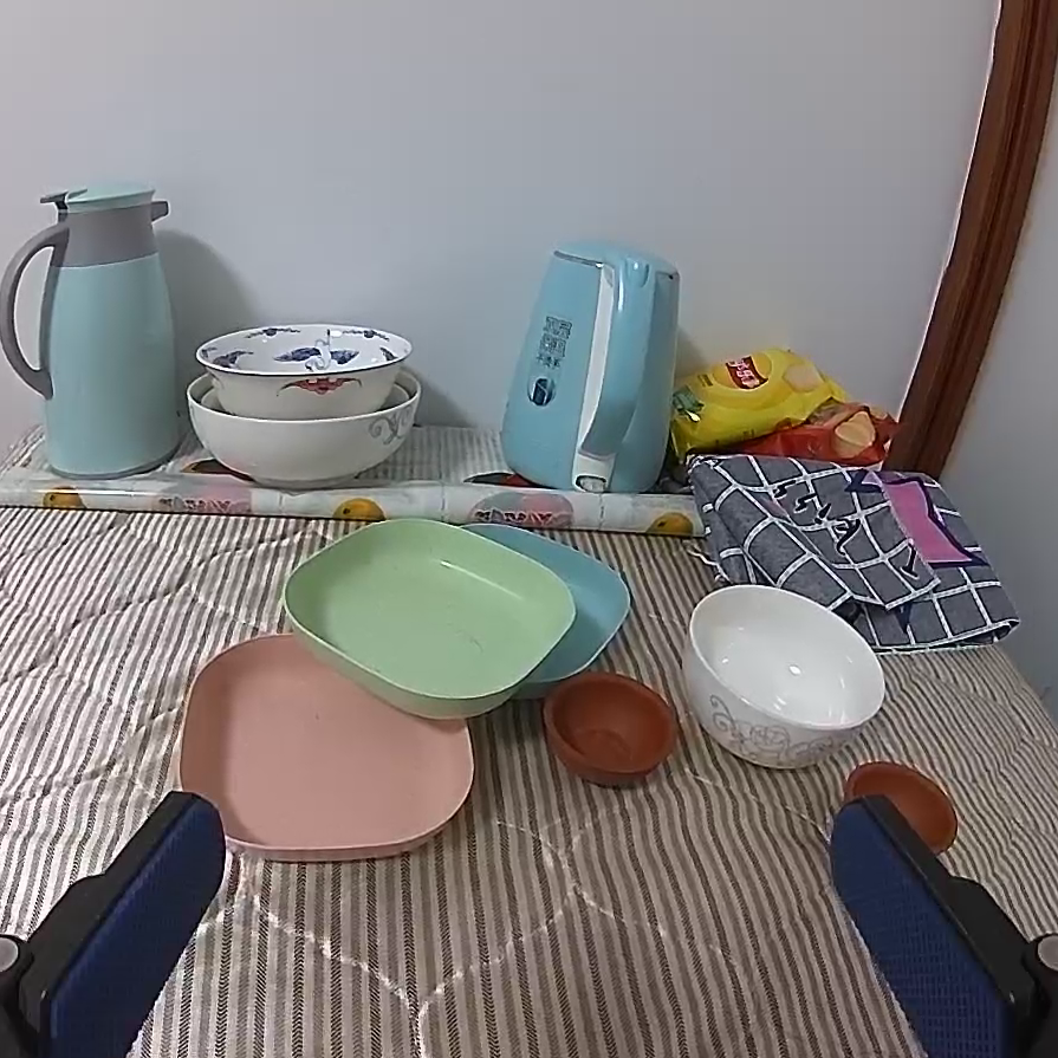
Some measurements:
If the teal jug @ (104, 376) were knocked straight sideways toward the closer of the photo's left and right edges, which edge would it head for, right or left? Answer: left
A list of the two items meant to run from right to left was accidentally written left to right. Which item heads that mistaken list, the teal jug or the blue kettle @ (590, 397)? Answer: the teal jug
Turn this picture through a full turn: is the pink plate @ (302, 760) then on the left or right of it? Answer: left
